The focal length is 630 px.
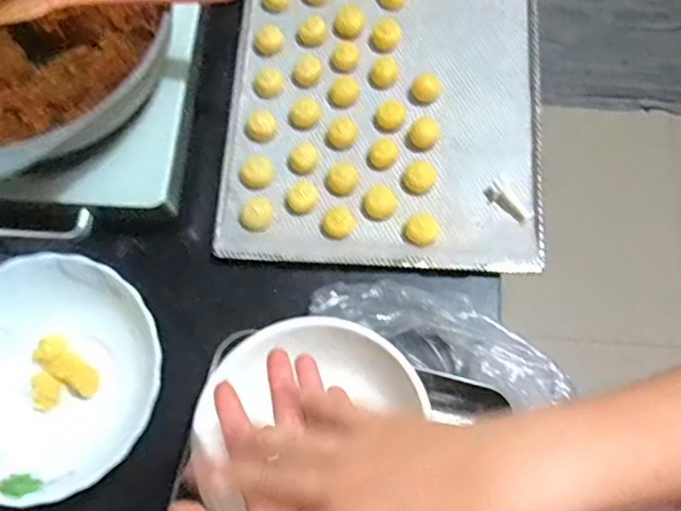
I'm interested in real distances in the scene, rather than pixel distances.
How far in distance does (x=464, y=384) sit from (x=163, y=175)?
1.074 ft

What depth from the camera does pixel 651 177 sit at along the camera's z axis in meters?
1.632

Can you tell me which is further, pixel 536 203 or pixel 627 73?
pixel 627 73

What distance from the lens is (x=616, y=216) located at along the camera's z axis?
168.8 cm

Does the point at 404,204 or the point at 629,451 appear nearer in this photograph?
the point at 629,451

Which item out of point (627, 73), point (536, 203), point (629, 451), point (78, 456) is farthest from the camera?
point (627, 73)

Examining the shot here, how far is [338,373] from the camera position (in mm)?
519

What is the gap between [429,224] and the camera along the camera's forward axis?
59.4 cm

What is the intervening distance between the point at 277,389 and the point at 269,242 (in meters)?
0.246

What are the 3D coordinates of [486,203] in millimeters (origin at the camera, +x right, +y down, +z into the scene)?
(141, -50, 608)

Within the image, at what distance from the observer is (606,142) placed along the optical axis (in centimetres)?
161.8

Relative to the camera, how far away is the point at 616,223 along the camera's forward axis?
5.553 ft

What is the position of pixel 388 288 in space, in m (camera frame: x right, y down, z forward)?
(0.043, 0.029, 0.551)

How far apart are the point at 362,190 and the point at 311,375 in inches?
11.40

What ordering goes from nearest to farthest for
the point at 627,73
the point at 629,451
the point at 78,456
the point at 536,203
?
the point at 629,451
the point at 78,456
the point at 536,203
the point at 627,73

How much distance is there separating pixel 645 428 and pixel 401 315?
0.278 m

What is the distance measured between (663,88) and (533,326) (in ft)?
2.304

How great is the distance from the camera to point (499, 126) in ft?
2.087

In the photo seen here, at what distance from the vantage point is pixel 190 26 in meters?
0.620

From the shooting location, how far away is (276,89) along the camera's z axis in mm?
650

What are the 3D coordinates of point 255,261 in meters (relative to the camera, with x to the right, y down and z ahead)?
(-0.080, 0.006, 0.601)

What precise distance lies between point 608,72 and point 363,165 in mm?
1228

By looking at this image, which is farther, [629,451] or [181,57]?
[181,57]
